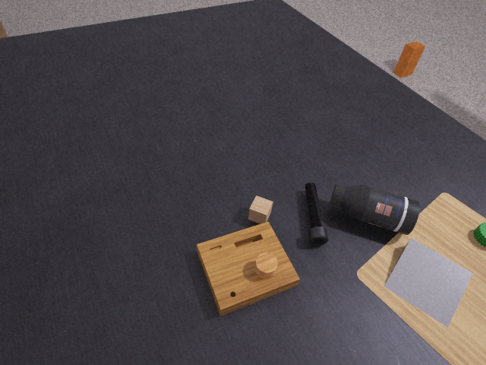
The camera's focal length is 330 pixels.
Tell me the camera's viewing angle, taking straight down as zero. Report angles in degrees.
Approx. 41°
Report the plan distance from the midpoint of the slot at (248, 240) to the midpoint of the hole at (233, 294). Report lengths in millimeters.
Approx. 73 mm
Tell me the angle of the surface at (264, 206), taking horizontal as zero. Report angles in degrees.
Approx. 1°
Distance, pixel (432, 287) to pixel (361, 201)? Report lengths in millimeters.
Approx. 131 mm
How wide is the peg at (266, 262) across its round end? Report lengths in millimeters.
Approx. 26 mm
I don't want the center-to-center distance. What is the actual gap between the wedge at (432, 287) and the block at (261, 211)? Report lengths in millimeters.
Approx. 167 mm
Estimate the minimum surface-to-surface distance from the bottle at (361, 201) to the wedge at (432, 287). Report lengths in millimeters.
Approx. 6 mm
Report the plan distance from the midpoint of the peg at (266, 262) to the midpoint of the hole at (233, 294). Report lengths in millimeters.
Approx. 50 mm
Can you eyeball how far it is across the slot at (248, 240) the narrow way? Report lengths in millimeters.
Approx. 8 mm
